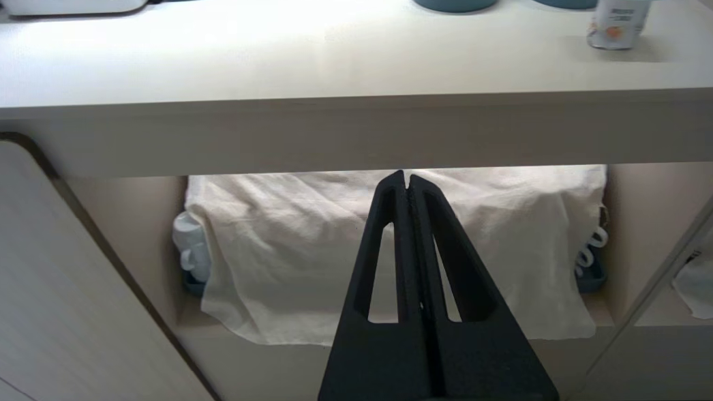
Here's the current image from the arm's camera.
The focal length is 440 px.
point <412, 86> depth estimate = 45.0 cm
depth of point <372, 24> = 56.2 cm
point <427, 113> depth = 45.3 cm
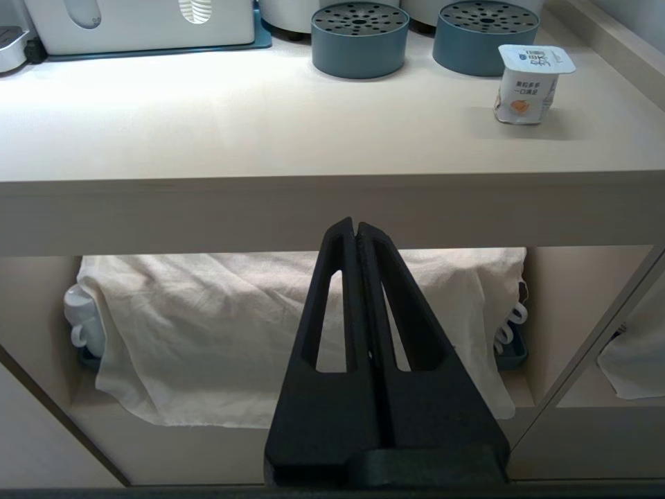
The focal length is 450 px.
point <118, 150> depth estimate = 43.0 cm
depth of point <402, 163> = 41.8 cm
point <612, 350> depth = 81.5 cm
